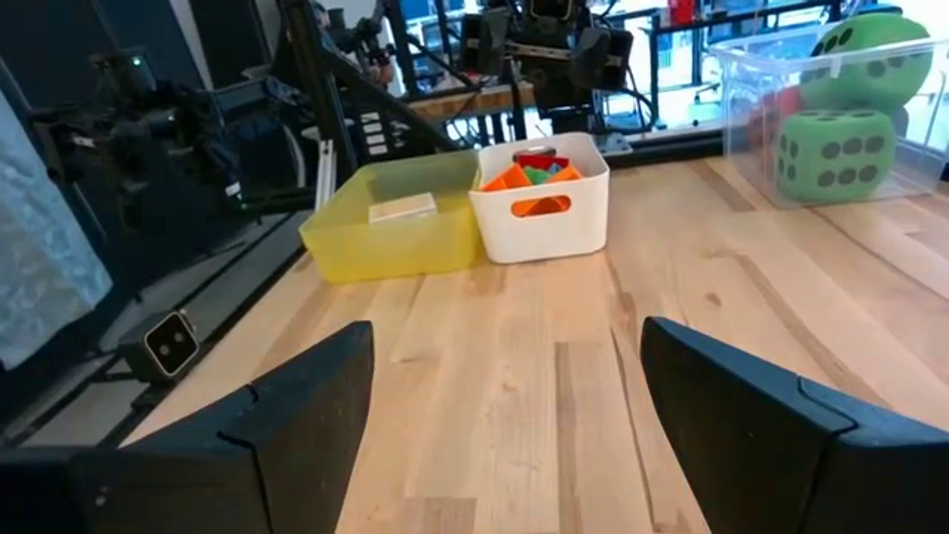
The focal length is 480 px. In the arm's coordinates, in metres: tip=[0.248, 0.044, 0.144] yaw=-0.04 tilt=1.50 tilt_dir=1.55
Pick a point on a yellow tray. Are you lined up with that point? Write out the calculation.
Yellow tray: pixel (423, 245)
Spot straight below the gripper: below the picture
Offset right in the picture ≈ -0.088 m
Offset up in the picture ≈ 0.365 m
Picture right, in the arm's axes = (cos(yaw), sin(yaw)) = (cos(-0.04), sin(-0.04)) = (0.999, -0.040)
Picture up, in the arm's axes = (-sin(yaw), cos(yaw)) = (0.040, 0.999)
Move = offset right × picture right + offset up × picture up = -0.088 × (0.999, -0.040) + 0.365 × (0.040, 0.999) = (-0.073, 0.368) m
Target = tip + move = (0.248, 0.044) + (-0.073, 0.368) = (0.175, 0.412) m
Distance to move = √((-0.073)² + 0.368²) = 0.375 m
Lined up (within 0.02 m)? 0.375 ≥ 0.02, so no
